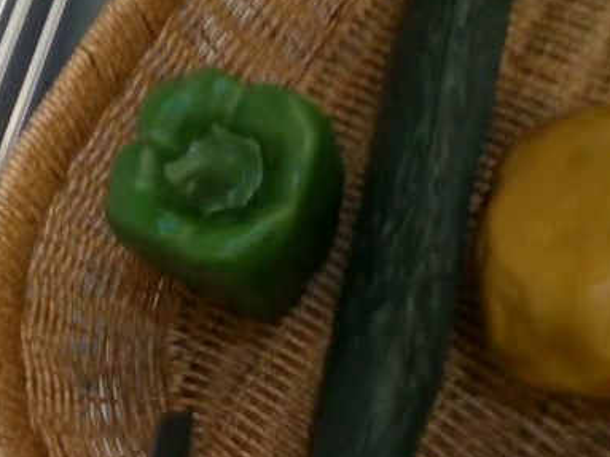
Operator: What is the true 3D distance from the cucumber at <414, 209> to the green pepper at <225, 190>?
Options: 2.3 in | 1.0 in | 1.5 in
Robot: 2.3 in
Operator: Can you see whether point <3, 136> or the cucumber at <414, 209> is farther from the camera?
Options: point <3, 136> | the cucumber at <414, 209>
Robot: point <3, 136>
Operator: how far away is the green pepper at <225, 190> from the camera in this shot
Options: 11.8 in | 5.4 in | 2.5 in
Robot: 11.8 in
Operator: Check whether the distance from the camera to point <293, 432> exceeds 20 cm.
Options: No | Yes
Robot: Yes
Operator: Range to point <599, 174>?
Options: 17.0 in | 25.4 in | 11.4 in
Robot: 11.4 in
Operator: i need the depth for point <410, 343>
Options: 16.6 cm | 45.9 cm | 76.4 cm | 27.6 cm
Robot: 27.6 cm
